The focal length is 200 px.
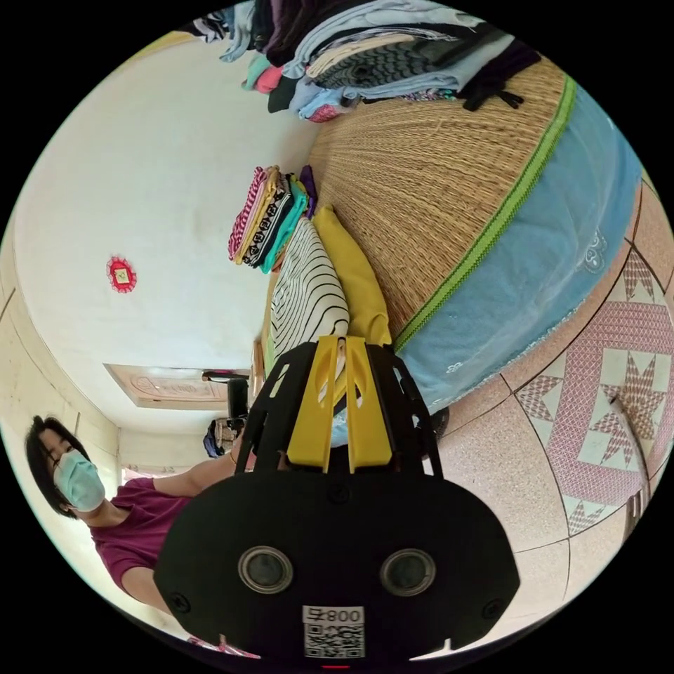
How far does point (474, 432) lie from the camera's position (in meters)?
0.69

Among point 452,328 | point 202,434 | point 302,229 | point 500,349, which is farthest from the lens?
point 202,434

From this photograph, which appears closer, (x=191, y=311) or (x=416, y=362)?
(x=416, y=362)

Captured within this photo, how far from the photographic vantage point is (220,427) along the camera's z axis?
8.805 feet

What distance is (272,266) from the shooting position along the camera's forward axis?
2.627 feet

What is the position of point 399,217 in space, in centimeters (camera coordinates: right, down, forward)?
(9.2, -19.5, 26.6)

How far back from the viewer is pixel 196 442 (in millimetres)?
2981

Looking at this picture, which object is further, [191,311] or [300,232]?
[191,311]

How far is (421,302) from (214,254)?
4.526 feet

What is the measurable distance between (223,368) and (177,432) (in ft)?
8.57

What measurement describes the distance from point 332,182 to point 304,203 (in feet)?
0.49

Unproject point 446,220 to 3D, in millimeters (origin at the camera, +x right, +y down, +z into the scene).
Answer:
(125, -142, 187)

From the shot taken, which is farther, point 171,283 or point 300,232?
point 171,283

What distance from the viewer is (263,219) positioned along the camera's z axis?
0.63 metres

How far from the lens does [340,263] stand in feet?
1.13

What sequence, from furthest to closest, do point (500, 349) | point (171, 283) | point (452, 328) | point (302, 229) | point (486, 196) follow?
point (171, 283) → point (302, 229) → point (500, 349) → point (452, 328) → point (486, 196)

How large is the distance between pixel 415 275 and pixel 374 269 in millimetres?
101

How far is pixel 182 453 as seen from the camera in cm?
272.8

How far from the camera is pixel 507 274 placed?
0.15 meters

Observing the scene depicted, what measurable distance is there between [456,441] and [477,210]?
0.94 meters

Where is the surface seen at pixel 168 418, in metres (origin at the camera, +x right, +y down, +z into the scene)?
(-2.912, 1.282, 2.458)

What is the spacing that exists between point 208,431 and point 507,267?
12.200 ft

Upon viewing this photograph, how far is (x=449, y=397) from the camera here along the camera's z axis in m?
0.42
